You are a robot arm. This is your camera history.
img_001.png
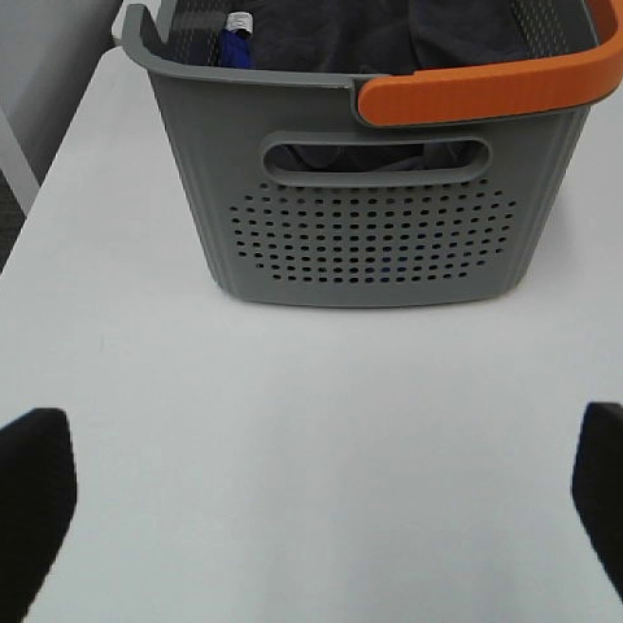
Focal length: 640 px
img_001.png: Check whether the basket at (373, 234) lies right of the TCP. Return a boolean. True
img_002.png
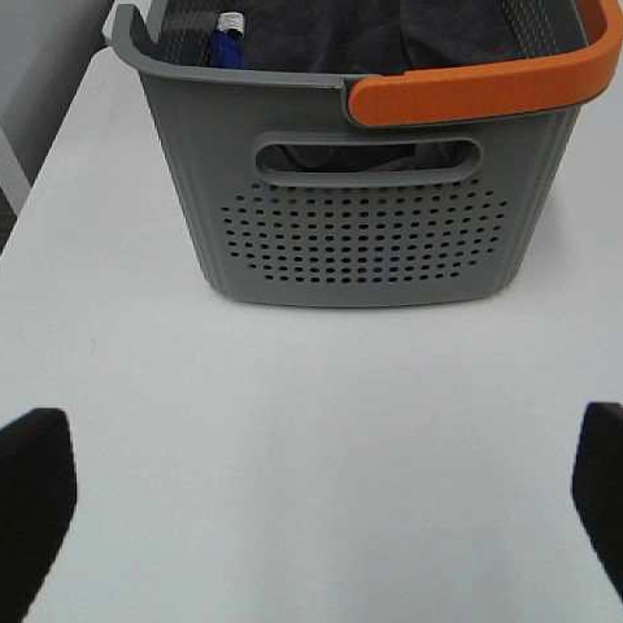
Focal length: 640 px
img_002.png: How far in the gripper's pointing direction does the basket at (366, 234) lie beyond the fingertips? Approx. 267 millimeters.
